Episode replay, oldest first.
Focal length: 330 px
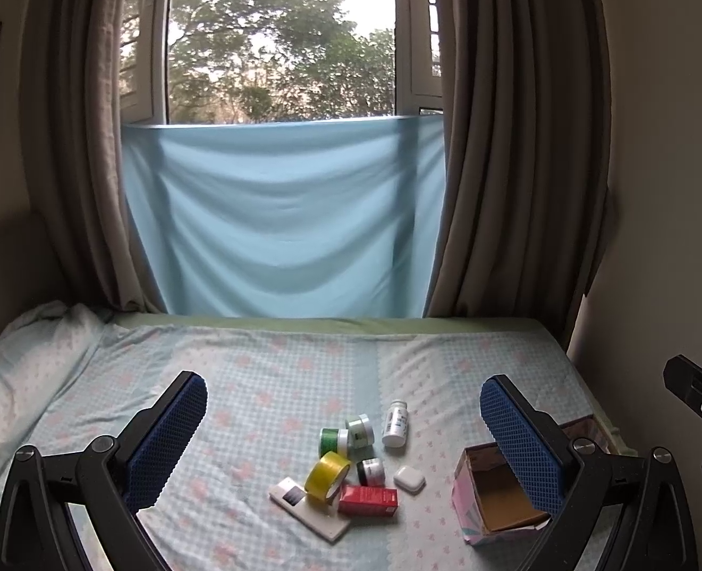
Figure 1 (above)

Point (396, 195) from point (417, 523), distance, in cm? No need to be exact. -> approx. 98 cm
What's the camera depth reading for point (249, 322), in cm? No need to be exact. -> approx. 102 cm
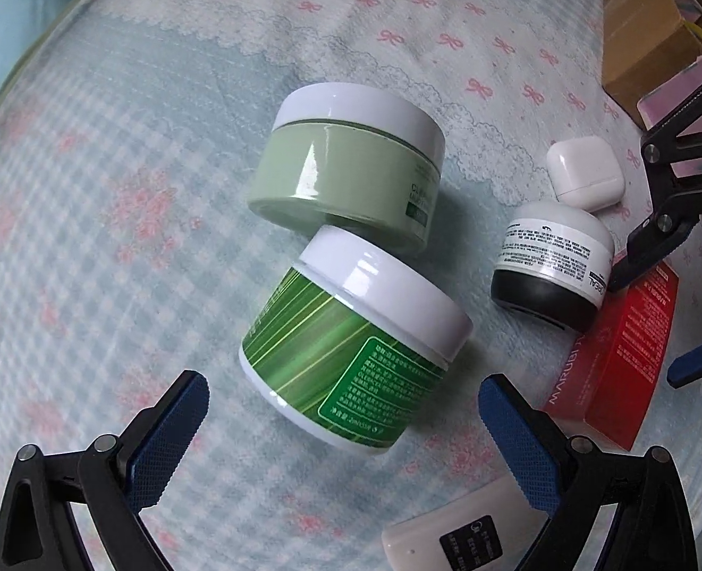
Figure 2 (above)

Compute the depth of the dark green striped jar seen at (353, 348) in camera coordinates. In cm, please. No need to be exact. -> approx. 9 cm
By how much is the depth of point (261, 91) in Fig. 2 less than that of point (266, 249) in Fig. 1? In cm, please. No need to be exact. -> 104 cm
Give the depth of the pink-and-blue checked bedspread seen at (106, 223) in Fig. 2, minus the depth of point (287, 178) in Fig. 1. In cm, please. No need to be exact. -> -93 cm
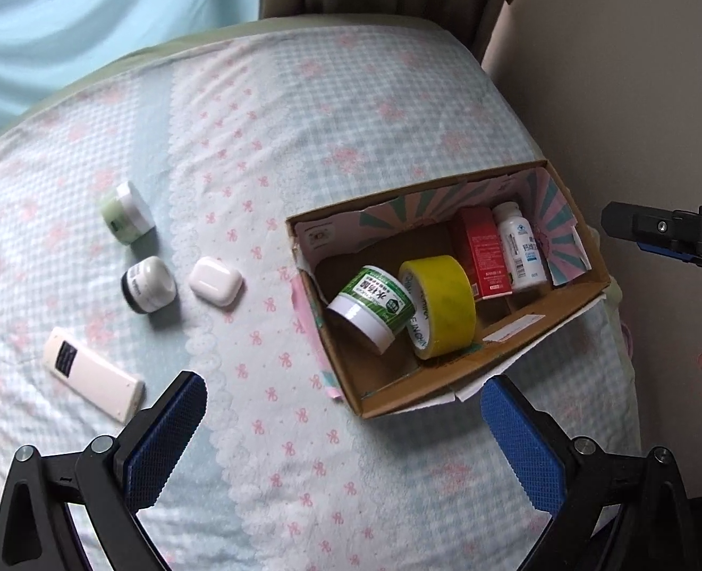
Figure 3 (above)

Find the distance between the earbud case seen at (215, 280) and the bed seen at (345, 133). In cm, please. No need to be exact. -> approx. 26 cm
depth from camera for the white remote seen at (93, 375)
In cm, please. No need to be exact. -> approx. 28 cm
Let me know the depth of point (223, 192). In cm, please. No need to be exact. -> approx. 38 cm
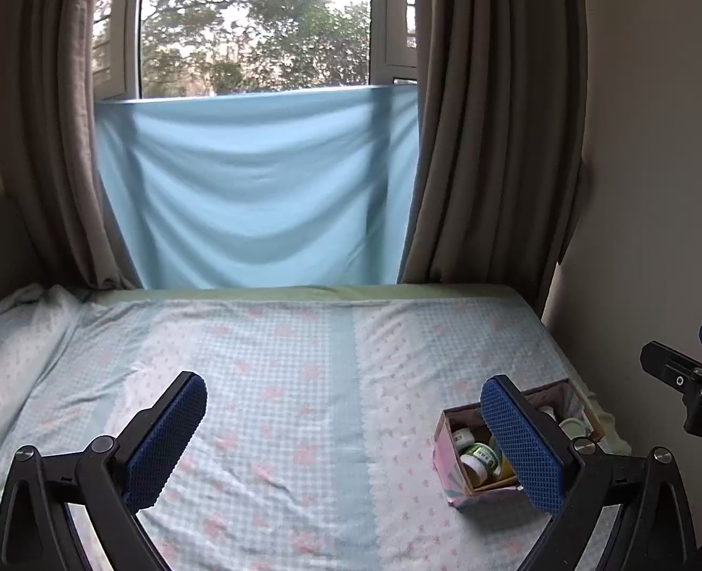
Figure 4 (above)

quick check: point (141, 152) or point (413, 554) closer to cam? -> point (413, 554)
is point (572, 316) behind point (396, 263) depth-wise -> no
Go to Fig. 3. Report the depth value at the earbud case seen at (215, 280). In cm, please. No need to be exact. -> approx. 33 cm
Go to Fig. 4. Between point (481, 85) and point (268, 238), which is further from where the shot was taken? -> point (268, 238)
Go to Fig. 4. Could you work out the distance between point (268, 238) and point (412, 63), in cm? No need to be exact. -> approx. 82 cm
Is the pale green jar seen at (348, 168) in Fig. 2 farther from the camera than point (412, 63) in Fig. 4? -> no
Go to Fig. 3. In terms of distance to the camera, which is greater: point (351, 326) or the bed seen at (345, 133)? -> the bed seen at (345, 133)
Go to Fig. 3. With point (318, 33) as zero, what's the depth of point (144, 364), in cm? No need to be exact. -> approx. -17 cm
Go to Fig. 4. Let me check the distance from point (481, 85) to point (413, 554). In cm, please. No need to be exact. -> approx. 110 cm
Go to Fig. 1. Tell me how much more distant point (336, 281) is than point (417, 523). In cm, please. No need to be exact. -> approx. 77 cm
